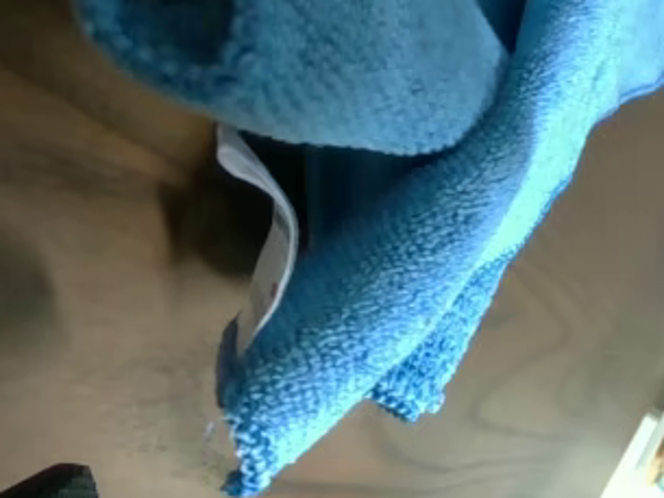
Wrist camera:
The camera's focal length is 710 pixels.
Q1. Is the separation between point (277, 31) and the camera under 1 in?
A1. No

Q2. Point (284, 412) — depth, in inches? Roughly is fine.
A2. 4

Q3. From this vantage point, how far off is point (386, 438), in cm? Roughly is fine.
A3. 26

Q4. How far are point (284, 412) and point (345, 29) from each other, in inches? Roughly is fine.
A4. 2

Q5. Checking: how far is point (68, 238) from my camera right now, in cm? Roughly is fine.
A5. 12

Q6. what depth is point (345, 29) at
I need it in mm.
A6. 87

